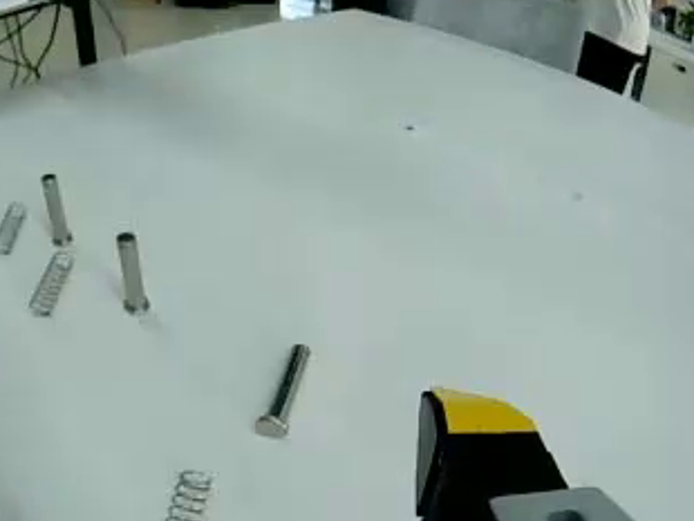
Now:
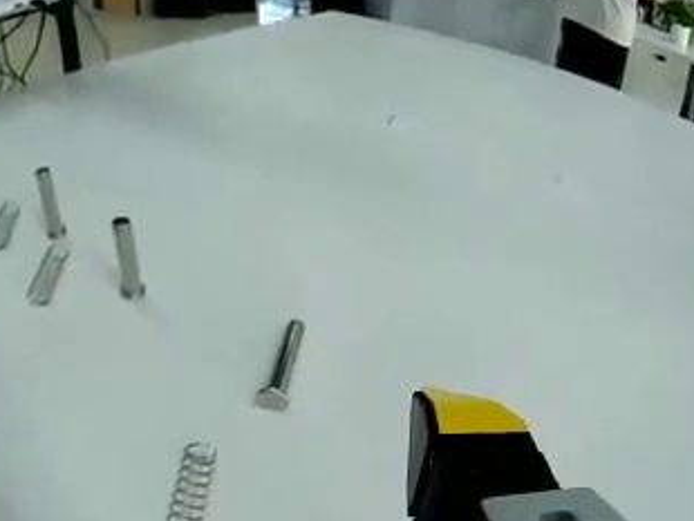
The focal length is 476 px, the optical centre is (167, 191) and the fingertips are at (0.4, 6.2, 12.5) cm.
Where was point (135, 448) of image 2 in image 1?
[132, 470]
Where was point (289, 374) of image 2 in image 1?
[290, 403]
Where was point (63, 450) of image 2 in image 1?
[61, 467]
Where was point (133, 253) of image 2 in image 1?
[137, 269]
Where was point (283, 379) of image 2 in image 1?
[283, 407]
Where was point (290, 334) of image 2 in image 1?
[294, 360]
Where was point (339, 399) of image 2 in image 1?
[339, 426]
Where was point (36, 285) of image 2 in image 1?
[39, 294]
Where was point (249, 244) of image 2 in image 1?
[257, 259]
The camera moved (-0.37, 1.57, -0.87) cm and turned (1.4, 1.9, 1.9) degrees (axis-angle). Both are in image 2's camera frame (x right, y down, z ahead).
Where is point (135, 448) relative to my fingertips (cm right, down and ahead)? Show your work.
In image 1: (132, 470)
Lens distortion: too large to triangulate
Depth ≈ 21.1 cm
Right of the camera ≈ -1.6 cm
Down from the camera ≈ 12.8 cm
Offset = (right, down, depth) - fingertips = (-1.6, 12.8, 21.1) - (0.4, 6.2, 12.5) = (-2.0, 6.6, 8.6) cm
Is that point where the fingertips would close? no
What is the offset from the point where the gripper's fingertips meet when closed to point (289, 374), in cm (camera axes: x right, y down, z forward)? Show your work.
In image 1: (290, 403)
Lens distortion: too large to triangulate
Depth ≈ 23.7 cm
Right of the camera ≈ 6.6 cm
Down from the camera ≈ 9.9 cm
Offset = (right, down, depth) - fingertips = (6.6, 9.9, 23.7) - (0.4, 6.2, 12.5) = (6.2, 3.7, 11.2) cm
Is that point where the fingertips would close? no
